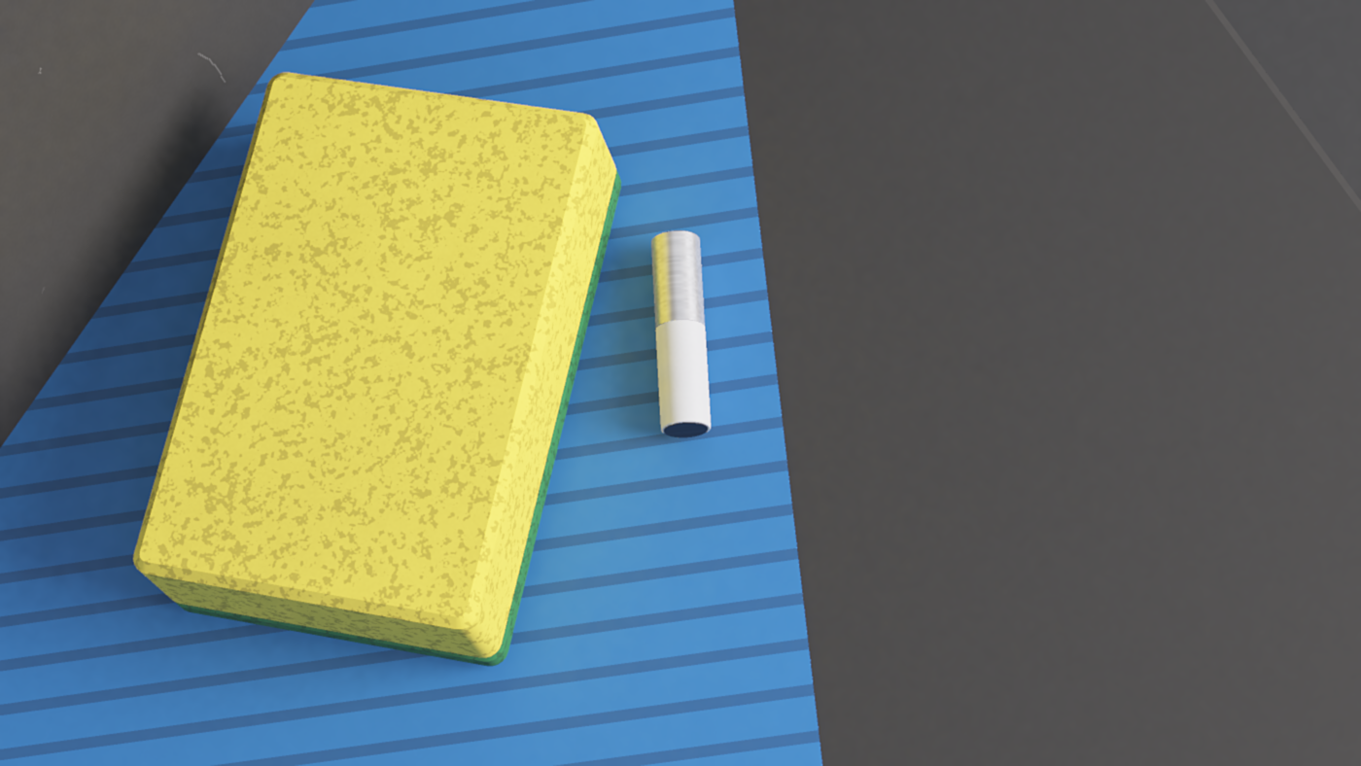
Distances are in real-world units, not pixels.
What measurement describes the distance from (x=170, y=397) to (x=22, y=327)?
36mm

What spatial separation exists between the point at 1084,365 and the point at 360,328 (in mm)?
152

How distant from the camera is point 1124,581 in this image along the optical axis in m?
0.627

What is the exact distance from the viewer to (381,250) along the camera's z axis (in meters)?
0.642

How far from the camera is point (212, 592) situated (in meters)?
0.631

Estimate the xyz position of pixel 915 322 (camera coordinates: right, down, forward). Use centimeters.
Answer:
(5.0, -1.3, 65.3)

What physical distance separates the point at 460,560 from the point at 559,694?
0.041 meters

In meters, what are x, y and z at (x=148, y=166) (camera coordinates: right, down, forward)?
(-0.117, -0.048, 0.673)

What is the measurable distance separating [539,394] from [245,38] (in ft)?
0.380

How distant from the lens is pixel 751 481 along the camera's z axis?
25.45 inches

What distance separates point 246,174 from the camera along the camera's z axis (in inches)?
25.73

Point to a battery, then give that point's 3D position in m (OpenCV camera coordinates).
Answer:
(680, 334), at (0.000, -0.010, 0.649)

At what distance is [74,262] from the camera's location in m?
0.666

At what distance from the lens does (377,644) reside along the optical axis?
64.4 centimetres

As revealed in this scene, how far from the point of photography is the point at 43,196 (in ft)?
2.105
